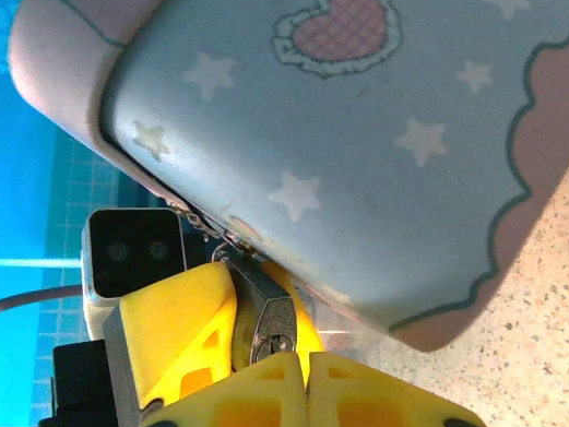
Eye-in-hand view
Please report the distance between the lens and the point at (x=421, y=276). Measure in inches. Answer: 2.5 in.
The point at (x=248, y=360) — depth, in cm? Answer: 11.2 cm.
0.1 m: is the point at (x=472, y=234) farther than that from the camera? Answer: No.
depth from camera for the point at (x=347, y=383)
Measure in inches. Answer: 2.9 in.
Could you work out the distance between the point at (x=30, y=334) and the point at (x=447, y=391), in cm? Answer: 70.0 cm.
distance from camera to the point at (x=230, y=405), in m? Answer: 0.071 m.
